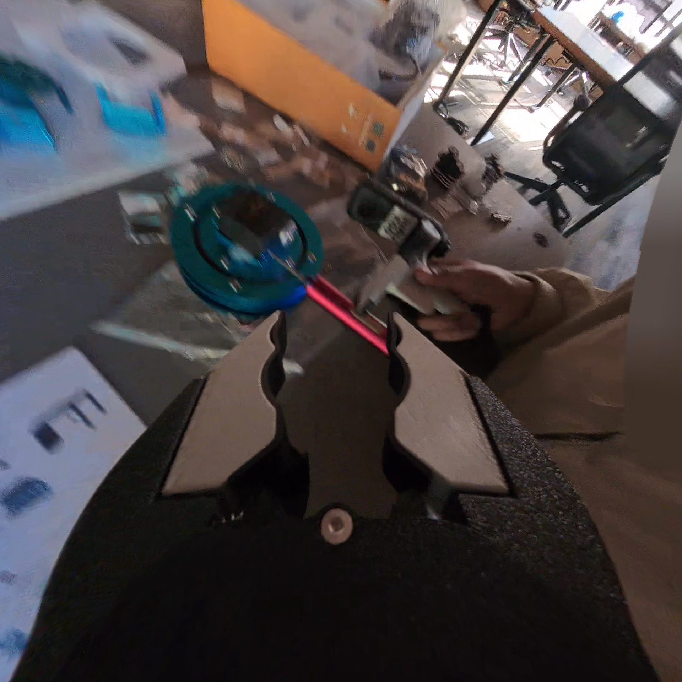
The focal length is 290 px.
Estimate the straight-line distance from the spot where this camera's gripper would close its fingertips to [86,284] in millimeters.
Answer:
245

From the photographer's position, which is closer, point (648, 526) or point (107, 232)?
point (648, 526)

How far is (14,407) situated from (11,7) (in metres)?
0.47

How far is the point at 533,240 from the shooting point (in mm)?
541

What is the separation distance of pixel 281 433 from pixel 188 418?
0.03 m

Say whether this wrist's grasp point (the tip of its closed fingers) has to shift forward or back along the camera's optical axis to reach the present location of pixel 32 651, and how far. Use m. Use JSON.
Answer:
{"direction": "back", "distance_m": 0.112}

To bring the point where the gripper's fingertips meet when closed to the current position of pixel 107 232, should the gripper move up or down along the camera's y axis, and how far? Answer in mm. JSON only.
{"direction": "up", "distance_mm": 90}

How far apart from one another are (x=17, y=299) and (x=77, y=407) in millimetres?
104

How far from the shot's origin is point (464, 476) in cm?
6.4

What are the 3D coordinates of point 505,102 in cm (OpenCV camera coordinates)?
(118.6, -171.9, 206.5)

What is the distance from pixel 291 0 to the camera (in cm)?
47.7

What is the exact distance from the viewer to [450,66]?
2.67 meters

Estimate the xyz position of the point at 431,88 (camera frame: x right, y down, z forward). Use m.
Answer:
(0.760, -2.121, 2.405)

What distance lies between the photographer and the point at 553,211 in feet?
6.74

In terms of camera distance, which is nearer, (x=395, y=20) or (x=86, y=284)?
(x=86, y=284)

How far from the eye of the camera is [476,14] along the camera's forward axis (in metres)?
3.41

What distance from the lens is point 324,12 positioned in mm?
465

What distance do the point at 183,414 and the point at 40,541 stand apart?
21.0 centimetres

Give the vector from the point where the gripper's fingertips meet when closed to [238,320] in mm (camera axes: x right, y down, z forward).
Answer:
(-100, -5, 128)

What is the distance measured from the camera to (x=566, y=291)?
0.32 metres

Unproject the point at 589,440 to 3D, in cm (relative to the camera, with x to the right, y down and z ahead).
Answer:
(18.6, 7.5, 21.3)

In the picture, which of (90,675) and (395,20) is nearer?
(90,675)

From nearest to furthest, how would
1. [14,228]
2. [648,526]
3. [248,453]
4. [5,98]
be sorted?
[248,453]
[648,526]
[14,228]
[5,98]

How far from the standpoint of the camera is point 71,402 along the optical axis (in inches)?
8.47

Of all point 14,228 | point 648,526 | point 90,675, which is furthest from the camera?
point 14,228

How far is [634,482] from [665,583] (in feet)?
0.17

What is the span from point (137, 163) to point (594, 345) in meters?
0.49
